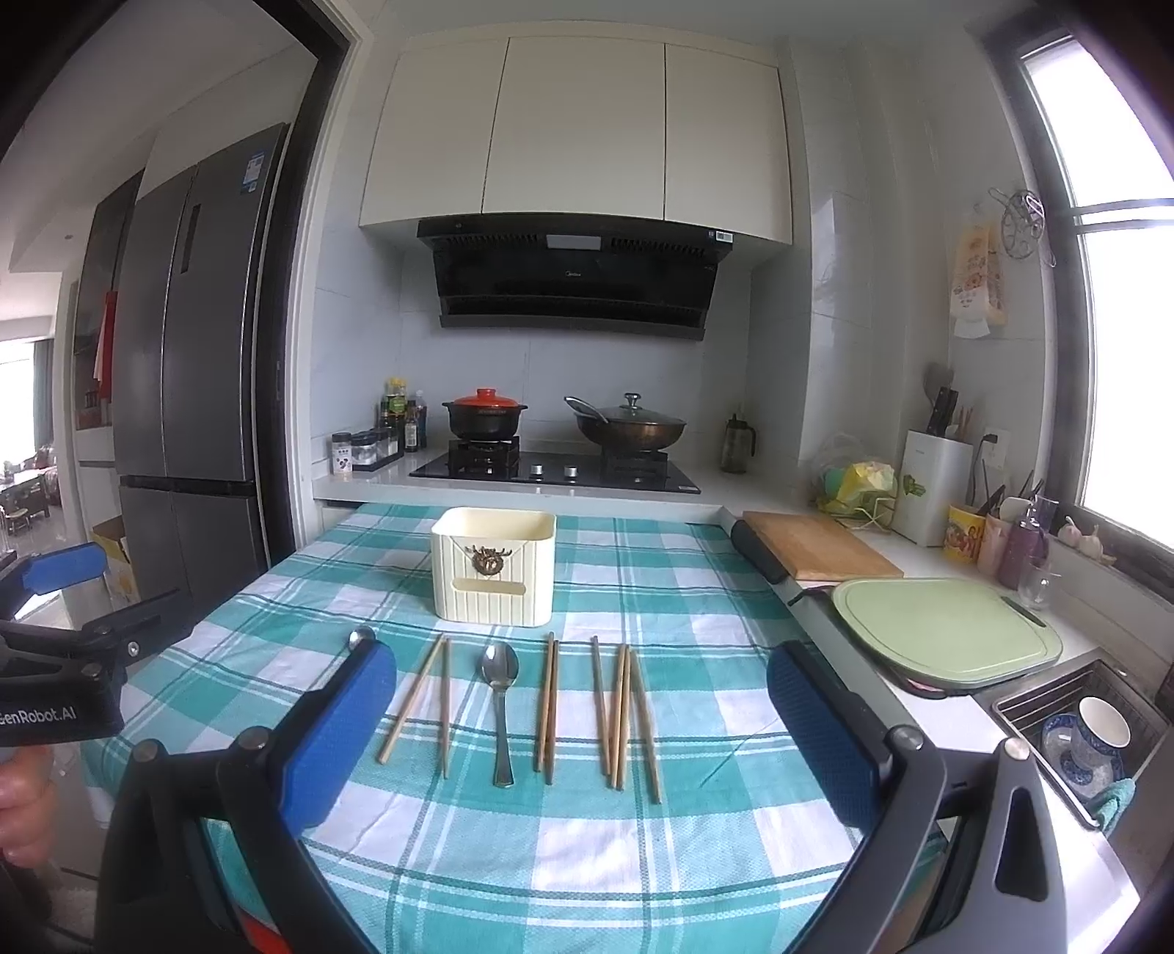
Which of the wooden cutting board at pixel (808, 544) and the fridge is the camera farther from? Answer: The fridge.
Grasp planning: width of the red-lidded pot? Answer: ~20.4 centimeters.
please estimate depth for the red-lidded pot Answer: ~122.0 centimeters.
